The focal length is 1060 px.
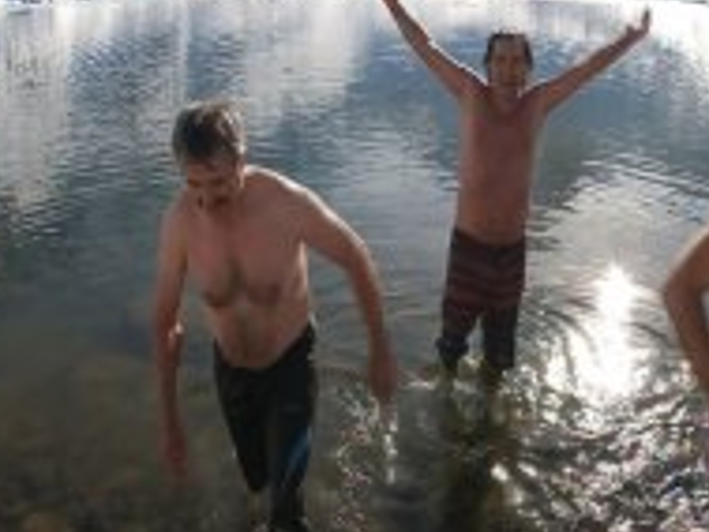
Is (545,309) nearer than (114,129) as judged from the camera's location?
Yes

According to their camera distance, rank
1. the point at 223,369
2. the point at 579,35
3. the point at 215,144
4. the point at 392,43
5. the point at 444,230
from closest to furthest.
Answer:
the point at 215,144, the point at 223,369, the point at 444,230, the point at 392,43, the point at 579,35

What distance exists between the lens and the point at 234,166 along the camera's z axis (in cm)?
514

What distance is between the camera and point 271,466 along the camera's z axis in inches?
239

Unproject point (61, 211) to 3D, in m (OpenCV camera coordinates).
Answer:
(-4.43, -0.87, 16.71)

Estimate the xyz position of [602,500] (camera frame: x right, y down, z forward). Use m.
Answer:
(1.71, 1.60, 7.39)

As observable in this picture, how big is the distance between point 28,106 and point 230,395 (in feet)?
82.3

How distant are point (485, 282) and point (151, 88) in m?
26.8

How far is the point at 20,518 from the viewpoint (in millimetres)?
7754

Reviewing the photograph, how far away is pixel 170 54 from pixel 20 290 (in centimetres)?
3459

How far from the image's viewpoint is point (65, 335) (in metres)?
11.3

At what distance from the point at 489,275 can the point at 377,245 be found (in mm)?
5792

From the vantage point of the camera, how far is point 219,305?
5.73 metres

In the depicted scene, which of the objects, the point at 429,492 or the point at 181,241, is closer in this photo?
the point at 181,241

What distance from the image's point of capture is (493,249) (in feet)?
27.6

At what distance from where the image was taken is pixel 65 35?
58.7 m

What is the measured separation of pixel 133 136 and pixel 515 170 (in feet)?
54.5

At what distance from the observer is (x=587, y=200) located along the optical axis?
54.5 feet

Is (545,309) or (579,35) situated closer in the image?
(545,309)

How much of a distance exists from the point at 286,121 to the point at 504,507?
18.9 m

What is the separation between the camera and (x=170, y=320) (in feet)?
18.8

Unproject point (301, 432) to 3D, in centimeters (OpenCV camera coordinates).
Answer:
(-27, 89, 599)

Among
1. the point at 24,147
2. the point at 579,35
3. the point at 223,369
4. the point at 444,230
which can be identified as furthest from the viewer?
the point at 579,35
